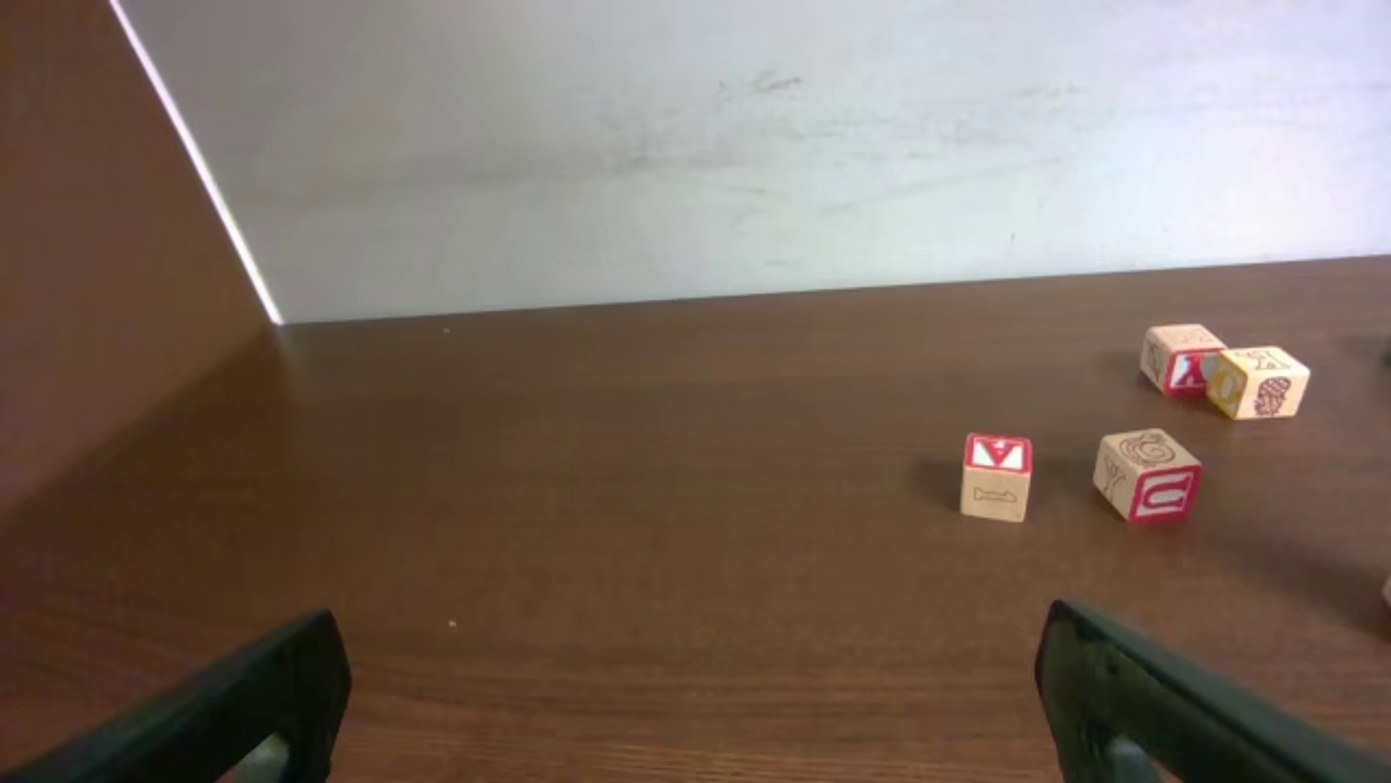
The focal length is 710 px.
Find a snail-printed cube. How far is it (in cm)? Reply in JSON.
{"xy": [1146, 477], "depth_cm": 31.9}
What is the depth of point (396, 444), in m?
0.48
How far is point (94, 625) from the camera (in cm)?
36.0
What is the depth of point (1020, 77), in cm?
51.5
